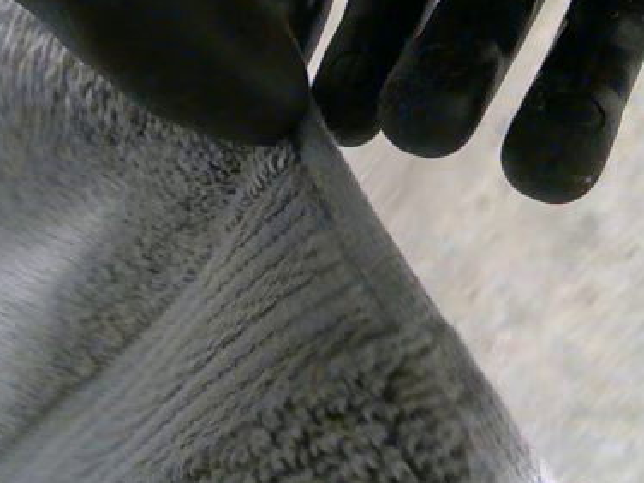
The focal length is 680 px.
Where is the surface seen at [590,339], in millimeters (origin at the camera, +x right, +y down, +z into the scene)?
(251, 92, 631)

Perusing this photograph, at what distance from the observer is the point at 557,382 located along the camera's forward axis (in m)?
0.644

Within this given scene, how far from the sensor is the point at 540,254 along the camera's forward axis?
653 mm

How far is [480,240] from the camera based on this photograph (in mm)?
680

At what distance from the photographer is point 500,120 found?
0.673m

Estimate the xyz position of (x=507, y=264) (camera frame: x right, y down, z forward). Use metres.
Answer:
(0.184, 0.023, 0.668)

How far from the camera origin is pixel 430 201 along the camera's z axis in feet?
2.314

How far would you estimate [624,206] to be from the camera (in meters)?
0.620

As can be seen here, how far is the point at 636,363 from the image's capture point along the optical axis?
24.12 inches

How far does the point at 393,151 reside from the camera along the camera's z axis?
28.66 inches

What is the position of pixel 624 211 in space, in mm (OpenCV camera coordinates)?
(282, -28, 620)

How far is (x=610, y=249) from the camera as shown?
0.625 m
